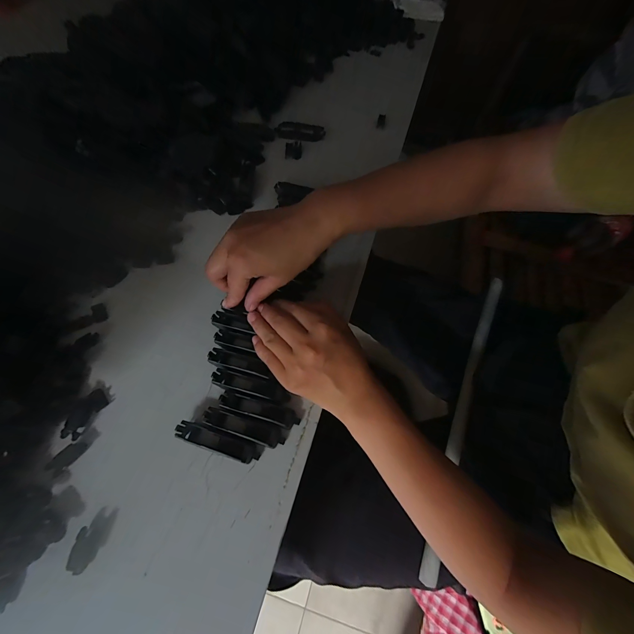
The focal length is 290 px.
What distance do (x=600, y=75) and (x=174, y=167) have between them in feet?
3.366

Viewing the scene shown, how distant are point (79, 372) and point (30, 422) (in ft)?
0.171

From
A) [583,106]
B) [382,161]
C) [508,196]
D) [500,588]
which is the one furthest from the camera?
[583,106]

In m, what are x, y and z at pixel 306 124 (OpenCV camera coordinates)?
(-0.016, -0.291, 0.444)

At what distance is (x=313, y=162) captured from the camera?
0.440 m

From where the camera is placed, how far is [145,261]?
34.7cm

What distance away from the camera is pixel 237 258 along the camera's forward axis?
0.240 meters

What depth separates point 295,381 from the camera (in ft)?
0.832

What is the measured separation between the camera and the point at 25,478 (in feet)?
0.785

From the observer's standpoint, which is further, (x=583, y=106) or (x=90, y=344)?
(x=583, y=106)

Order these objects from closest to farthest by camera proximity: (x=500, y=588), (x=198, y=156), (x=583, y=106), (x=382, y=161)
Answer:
(x=500, y=588), (x=198, y=156), (x=382, y=161), (x=583, y=106)

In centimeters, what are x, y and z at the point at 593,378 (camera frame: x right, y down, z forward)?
(21.6, 4.8, 23.0)

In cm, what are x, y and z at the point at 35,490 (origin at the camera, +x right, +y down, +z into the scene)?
(-22.9, 14.1, 23.9)

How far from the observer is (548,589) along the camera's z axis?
0.191 metres

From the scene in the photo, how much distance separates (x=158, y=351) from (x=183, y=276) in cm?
9.2

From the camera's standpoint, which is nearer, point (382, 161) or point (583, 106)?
point (382, 161)

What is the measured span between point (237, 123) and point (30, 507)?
0.489 meters

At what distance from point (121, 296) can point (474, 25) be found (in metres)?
1.530

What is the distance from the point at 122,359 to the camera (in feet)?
0.972

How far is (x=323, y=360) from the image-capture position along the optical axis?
24.9 centimetres

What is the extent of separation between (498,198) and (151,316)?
36.9cm

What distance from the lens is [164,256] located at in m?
0.351

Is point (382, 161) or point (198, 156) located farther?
point (382, 161)
